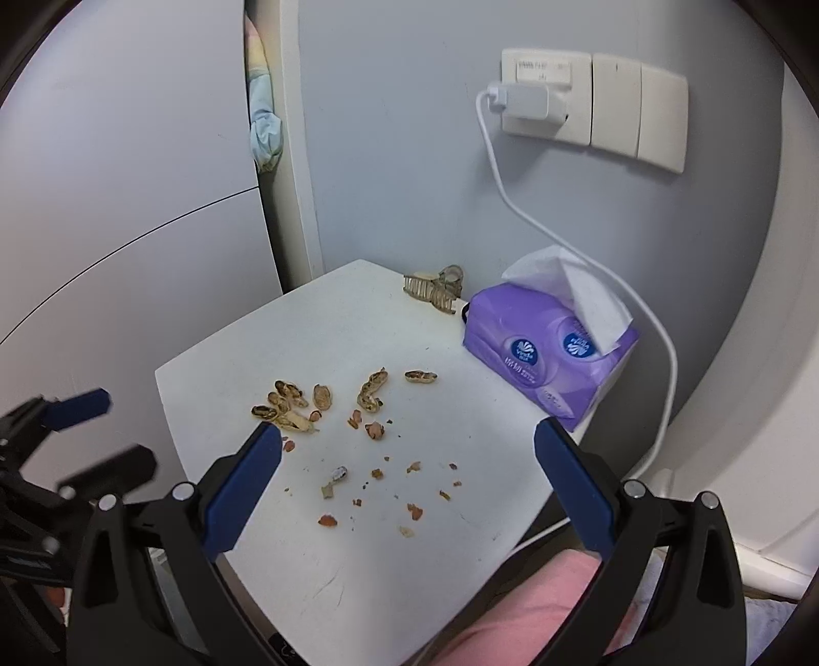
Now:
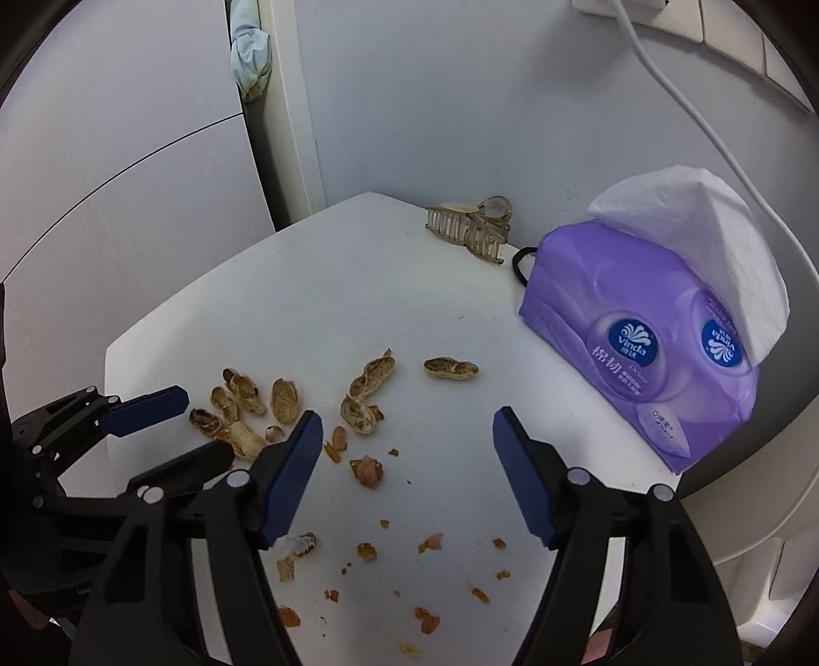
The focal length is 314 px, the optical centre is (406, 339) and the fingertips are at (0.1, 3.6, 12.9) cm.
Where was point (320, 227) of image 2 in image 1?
[327, 287]
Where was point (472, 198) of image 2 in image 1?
[435, 265]
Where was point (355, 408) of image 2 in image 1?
[366, 399]
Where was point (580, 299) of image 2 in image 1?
[494, 331]
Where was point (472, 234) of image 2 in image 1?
[435, 294]
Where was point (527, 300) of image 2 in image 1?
[467, 335]
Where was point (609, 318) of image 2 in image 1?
[510, 340]
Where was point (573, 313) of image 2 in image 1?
[491, 339]
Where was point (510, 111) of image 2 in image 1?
[460, 205]
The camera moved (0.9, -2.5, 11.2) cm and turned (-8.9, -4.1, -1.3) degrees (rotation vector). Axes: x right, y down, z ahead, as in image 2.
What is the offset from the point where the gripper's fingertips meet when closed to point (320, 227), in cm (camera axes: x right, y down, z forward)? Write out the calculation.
In image 1: (327, 287)
Lens distortion: too large to triangulate
Depth by eye ≈ 28.4 cm
Right of the camera ≈ -8.4 cm
Down from the camera ≈ -10.9 cm
Offset = (right, down, depth) - fingertips = (-8.4, -10.9, 28.4) - (0.1, 3.6, 12.9) = (-8.5, -14.5, 15.5) cm
If I closed now, would that point be between the fingertips? no
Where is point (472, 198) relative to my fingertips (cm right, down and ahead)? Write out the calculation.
In image 1: (435, 265)
Lens distortion: too large to triangulate
Depth by eye ≈ 25.6 cm
Right of the camera ≈ 5.8 cm
Down from the camera ≈ -12.6 cm
Offset = (right, down, depth) - fingertips = (5.8, -12.6, 25.6) - (0.1, 3.6, 12.9) = (5.7, -16.2, 12.7) cm
If I closed now, would that point be between the fingertips? no
